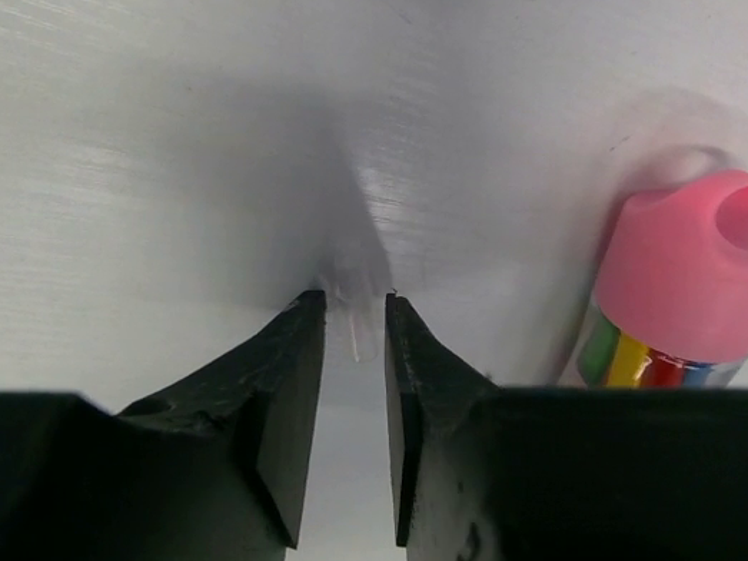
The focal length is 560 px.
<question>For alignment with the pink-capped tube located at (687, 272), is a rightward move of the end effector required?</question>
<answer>Yes.</answer>
